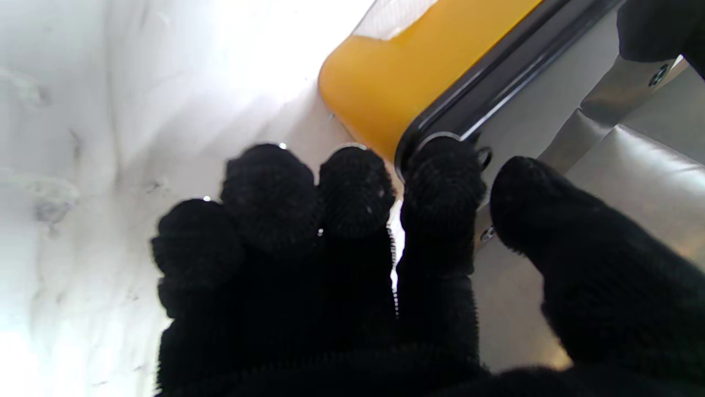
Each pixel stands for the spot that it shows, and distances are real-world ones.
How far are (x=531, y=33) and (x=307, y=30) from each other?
78 millimetres

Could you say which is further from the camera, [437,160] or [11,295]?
[11,295]

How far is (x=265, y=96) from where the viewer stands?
124 millimetres

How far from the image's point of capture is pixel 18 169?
0.094 m

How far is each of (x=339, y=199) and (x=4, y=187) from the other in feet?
0.366

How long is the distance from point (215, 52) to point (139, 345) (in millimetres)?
172

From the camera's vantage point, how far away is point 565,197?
0.233 ft

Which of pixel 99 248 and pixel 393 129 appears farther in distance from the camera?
pixel 99 248

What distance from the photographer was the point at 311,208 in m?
0.069

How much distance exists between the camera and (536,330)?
35.7 cm

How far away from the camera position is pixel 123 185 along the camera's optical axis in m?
0.115

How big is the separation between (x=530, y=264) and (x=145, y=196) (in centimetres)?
42.9

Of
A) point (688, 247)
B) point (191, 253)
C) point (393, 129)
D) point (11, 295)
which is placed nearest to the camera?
point (191, 253)

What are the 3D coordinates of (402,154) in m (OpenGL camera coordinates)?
(0.015, 0.013, -0.088)

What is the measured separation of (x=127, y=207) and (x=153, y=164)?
2.2 cm

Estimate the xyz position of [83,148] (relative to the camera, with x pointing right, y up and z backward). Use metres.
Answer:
(-0.091, 0.017, -0.101)

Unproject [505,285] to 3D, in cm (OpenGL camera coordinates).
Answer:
(20.4, -11.4, -39.7)

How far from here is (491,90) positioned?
8.3 centimetres

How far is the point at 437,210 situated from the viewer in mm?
75

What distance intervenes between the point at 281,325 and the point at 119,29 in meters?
0.096

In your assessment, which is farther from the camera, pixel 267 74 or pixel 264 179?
pixel 267 74

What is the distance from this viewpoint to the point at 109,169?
109mm

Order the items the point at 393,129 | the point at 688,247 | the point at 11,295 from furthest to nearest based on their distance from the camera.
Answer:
the point at 688,247, the point at 11,295, the point at 393,129
